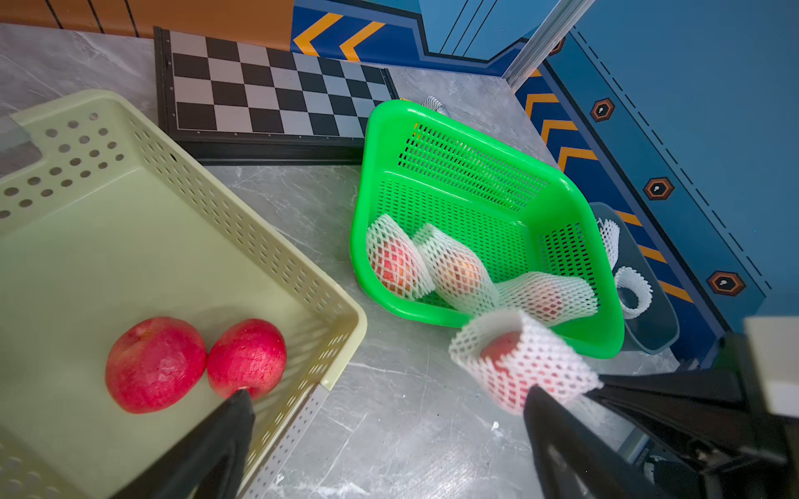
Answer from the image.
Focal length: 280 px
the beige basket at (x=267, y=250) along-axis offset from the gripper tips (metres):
0.171
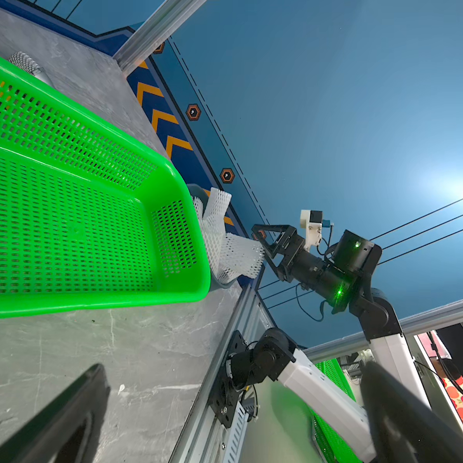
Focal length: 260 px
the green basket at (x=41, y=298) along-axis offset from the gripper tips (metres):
0.113
